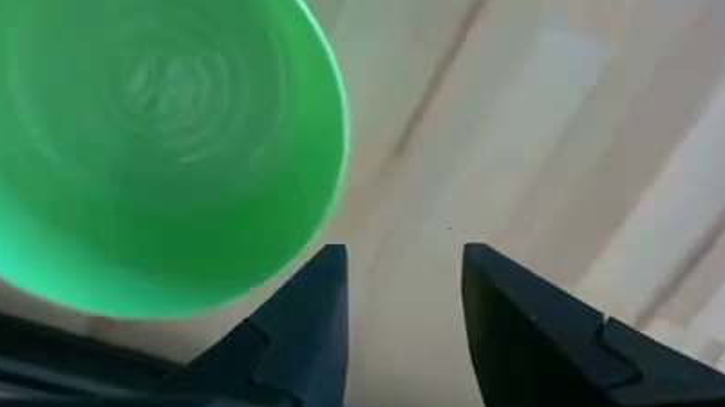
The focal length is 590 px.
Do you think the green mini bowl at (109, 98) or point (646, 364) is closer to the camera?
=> point (646, 364)
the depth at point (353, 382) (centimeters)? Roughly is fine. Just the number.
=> 26
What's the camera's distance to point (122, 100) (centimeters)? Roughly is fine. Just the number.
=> 19
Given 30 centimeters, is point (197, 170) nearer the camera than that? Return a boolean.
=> True
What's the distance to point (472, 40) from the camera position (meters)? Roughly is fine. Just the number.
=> 0.19
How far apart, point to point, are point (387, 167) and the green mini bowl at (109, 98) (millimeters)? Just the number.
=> 96
